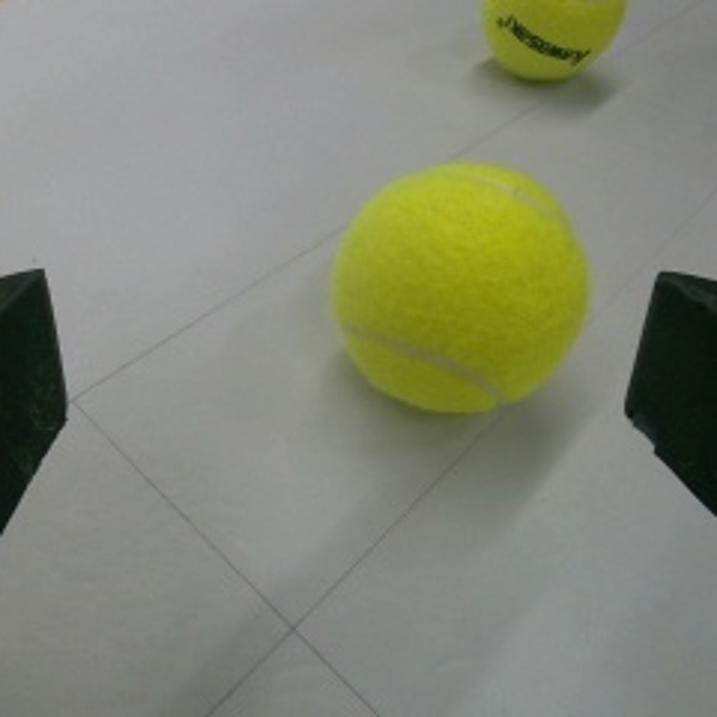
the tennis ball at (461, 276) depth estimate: 146 mm.
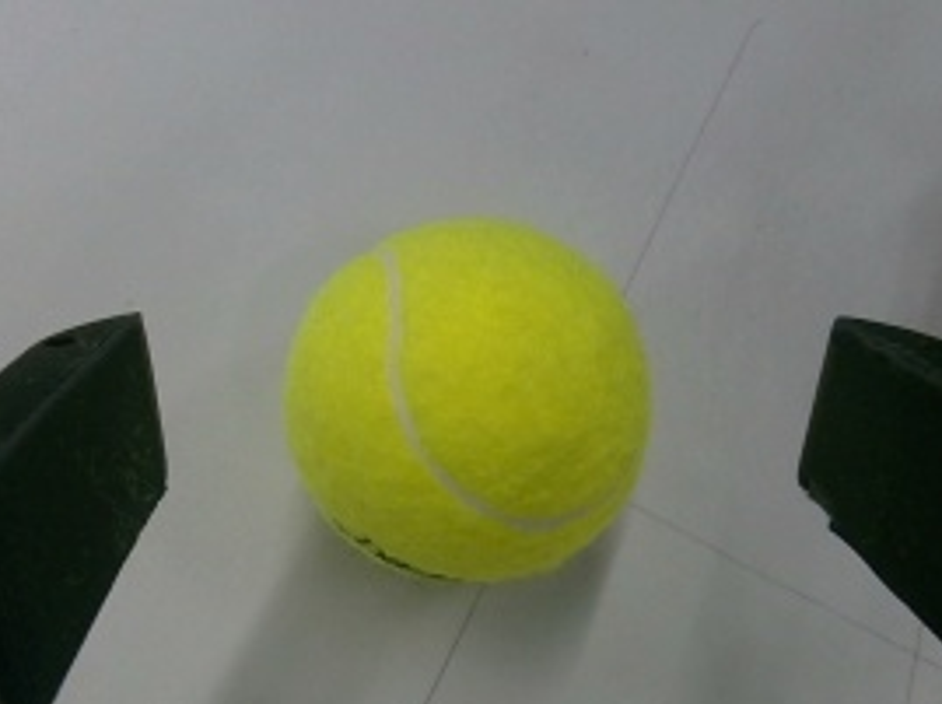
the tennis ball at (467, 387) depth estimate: 110 mm.
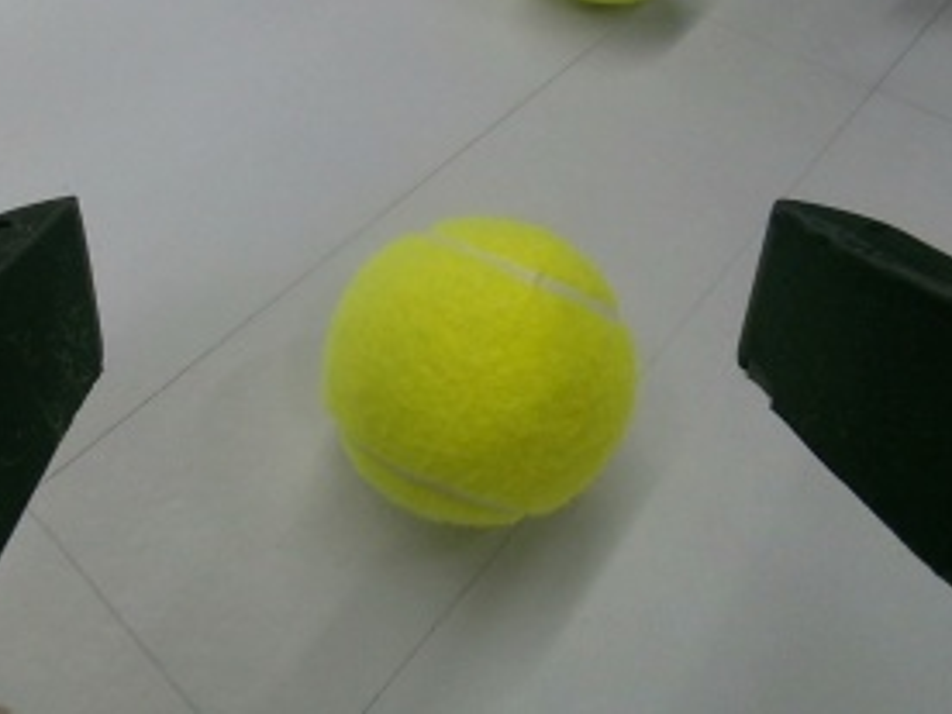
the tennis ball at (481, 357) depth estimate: 136 mm.
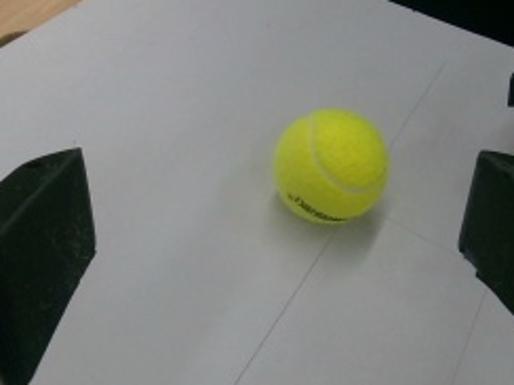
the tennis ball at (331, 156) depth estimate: 239 mm.
